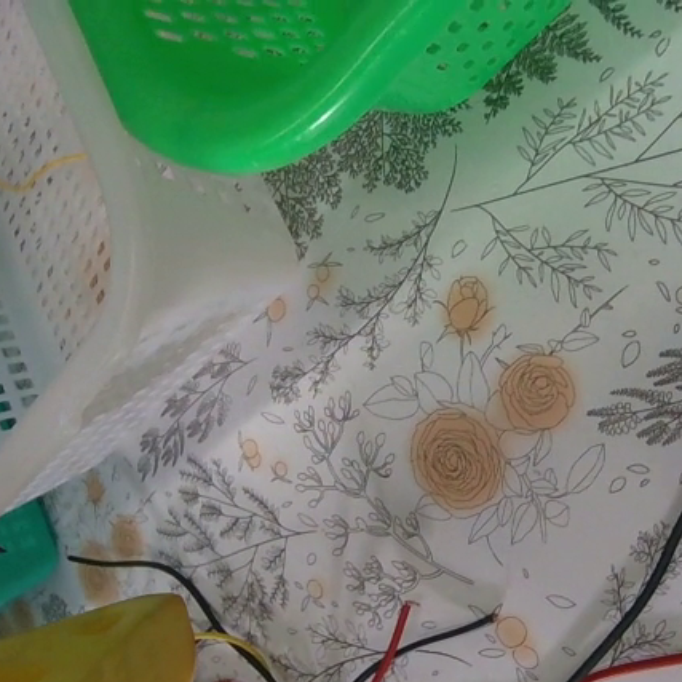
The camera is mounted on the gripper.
Aligning the TCP with the green basket at (232, 87) requires a shift to the left.
The teal basket at (11, 558) lies roughly 361 mm from the fingertips.
From the end effector fingertips to the white basket at (75, 294) it is 323 mm.
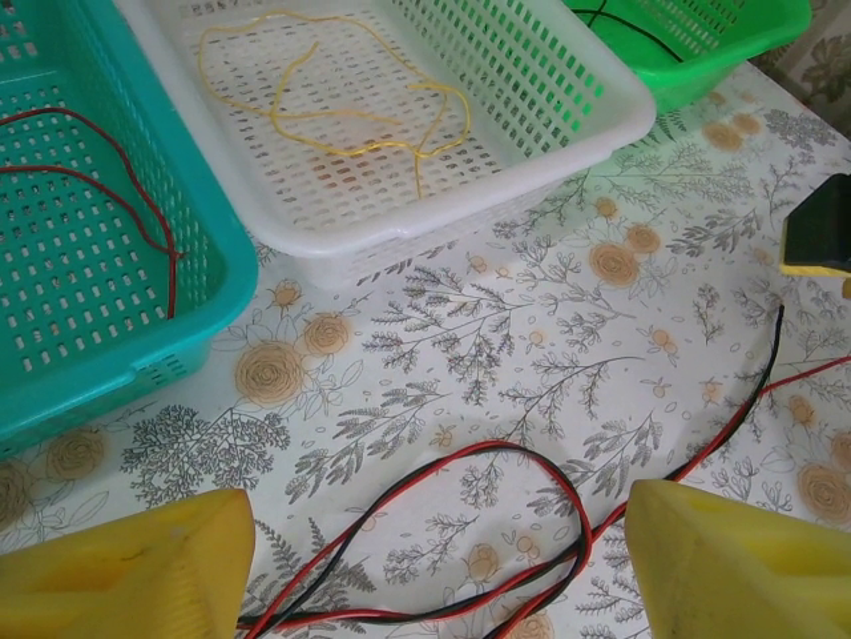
Aligning the TCP with the teal basket at (87, 286) requires a shift to the left.
The white basket at (556, 103) lies roughly 349 mm from the fingertips.
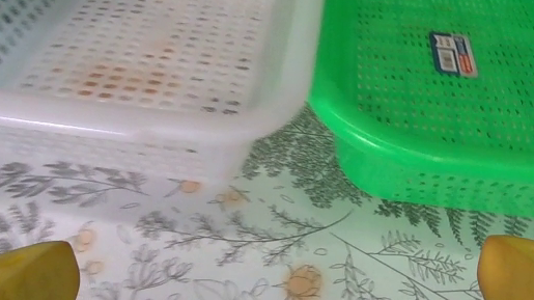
Aligning the TCP with the white basket at (131, 1) requires a shift to the left.
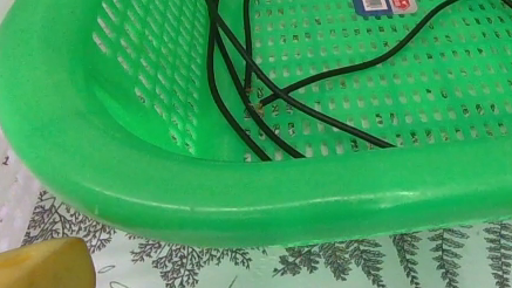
Aligning the TCP with the green basket at (109, 73) requires a shift to the left.
